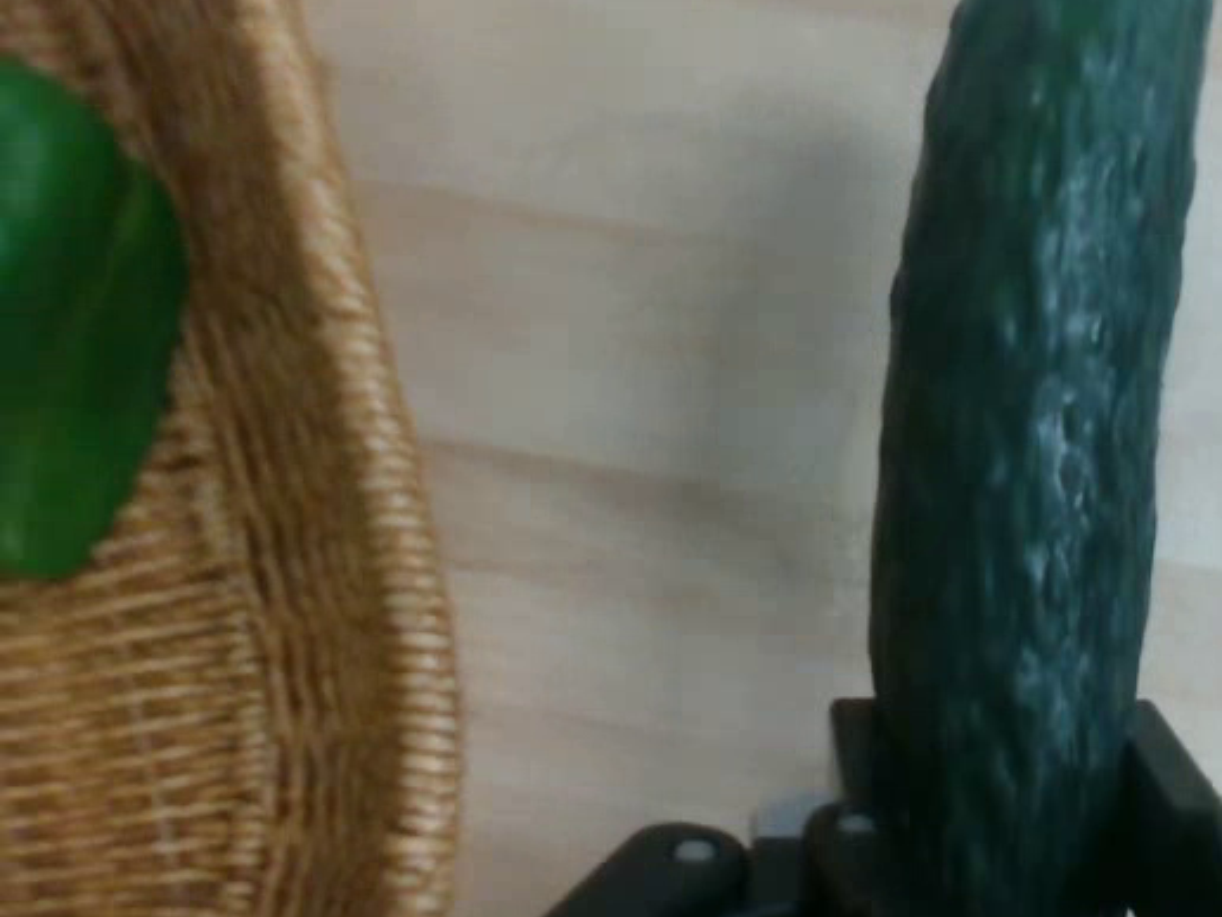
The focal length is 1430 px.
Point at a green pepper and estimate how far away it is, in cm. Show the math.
Location: (76, 335)
Edge pixels: (93, 105), (93, 548)
Apparent size = 548 - 105 = 443 px
Real size ≈ 7.4 cm
Distance from the camera = focal length × real size / apparent size = 1430 × 7.4 / 443 = 23.9 cm
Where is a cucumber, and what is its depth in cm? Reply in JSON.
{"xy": [1036, 449], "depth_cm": 15.3}
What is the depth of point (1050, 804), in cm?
15.3
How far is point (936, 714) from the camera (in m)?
0.155
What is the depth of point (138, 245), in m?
0.241
